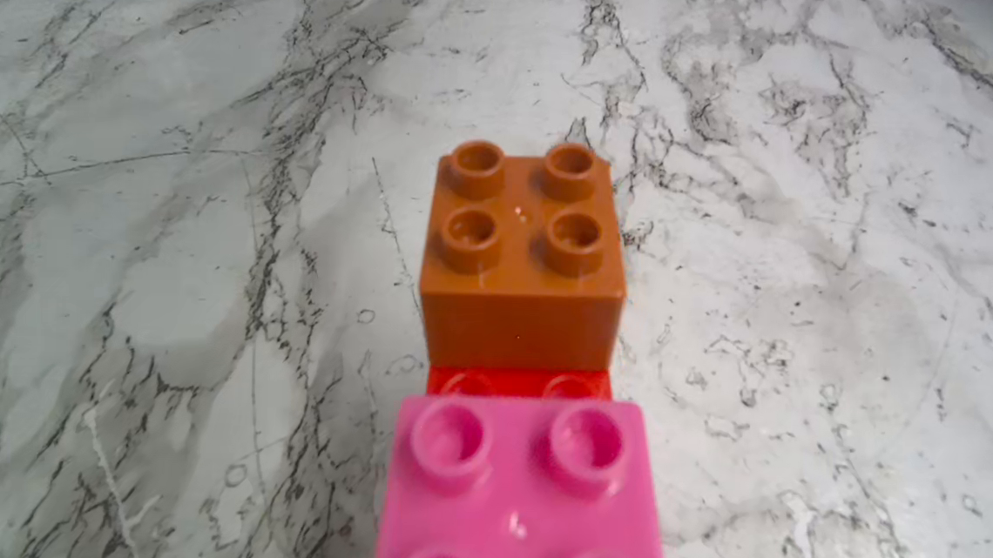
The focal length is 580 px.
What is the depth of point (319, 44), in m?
0.262
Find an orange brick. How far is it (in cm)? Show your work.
Pixel: (522, 267)
Opposite edges: (424, 253), (622, 258)
Size in pixels = sqrt((622 - 424)^2 + (258 - 253)^2) = 198 px
True size: about 3.0 cm
Depth = focal length * true size / size in pixels = 580 * 3.0 / 198 = 8.8 cm
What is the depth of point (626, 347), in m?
0.157
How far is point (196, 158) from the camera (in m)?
0.214
